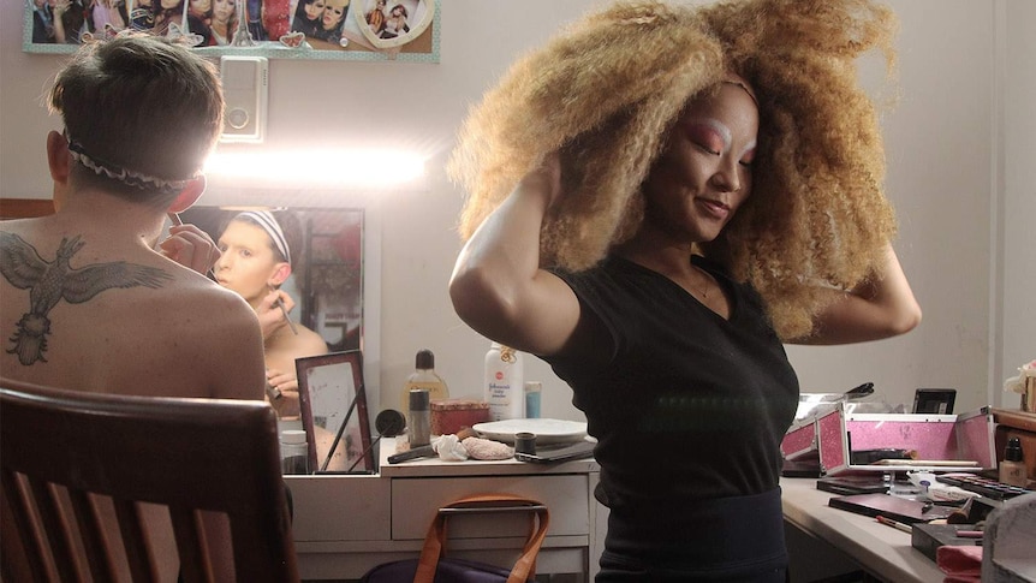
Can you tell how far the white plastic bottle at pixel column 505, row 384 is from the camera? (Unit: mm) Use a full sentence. The white plastic bottle at pixel column 505, row 384 lies at roughly 2796 millimetres from the camera.
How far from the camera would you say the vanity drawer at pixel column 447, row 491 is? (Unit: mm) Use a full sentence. The distance between the lens and the vanity drawer at pixel column 447, row 491 is 2501 millimetres.
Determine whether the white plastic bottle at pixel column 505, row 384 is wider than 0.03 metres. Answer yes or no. yes
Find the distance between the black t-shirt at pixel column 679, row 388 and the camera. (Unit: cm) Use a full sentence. In this image, the depth of the black t-shirt at pixel column 679, row 388 is roughly 181.0 centimetres.
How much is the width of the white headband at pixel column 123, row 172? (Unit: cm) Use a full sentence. To grasp the white headband at pixel column 123, row 172, the gripper must open about 1.8 centimetres.
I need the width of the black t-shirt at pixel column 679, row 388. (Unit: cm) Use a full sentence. In reality, the black t-shirt at pixel column 679, row 388 is 35.9 centimetres wide.
